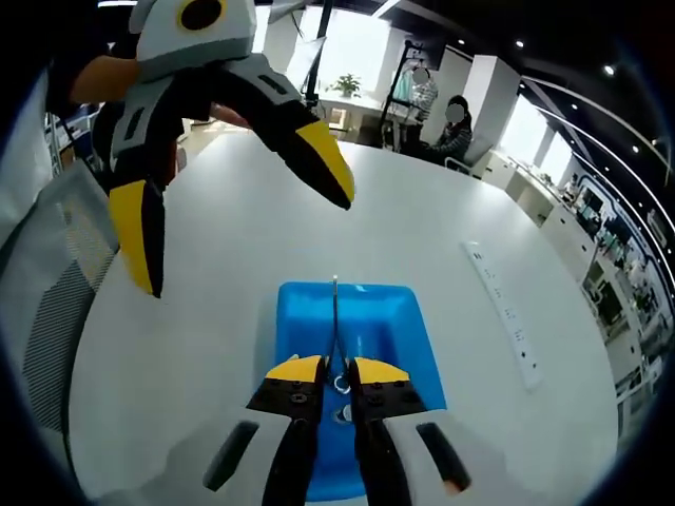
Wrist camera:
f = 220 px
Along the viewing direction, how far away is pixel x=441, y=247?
35.1 cm.
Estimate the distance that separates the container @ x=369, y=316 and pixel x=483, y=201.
60.9 cm.
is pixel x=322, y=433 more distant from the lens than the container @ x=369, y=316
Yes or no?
No.
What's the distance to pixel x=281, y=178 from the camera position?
40.0 cm.
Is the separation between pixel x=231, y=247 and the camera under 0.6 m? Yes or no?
Yes.
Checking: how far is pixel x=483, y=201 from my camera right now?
58.3 cm.
